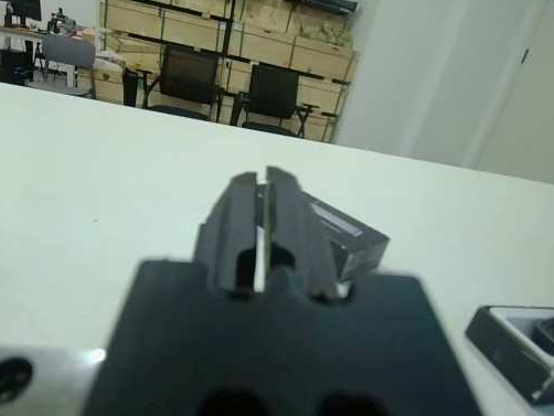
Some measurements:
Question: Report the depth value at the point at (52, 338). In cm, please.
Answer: Approximately 13.3 cm.

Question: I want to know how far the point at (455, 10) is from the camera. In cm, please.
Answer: Approximately 247.4 cm.

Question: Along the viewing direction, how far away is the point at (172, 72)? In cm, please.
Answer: Approximately 256.0 cm.

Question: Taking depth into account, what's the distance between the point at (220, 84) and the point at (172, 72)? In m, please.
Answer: Approximately 0.404 m.

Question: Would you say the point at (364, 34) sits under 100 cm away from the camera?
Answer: No.

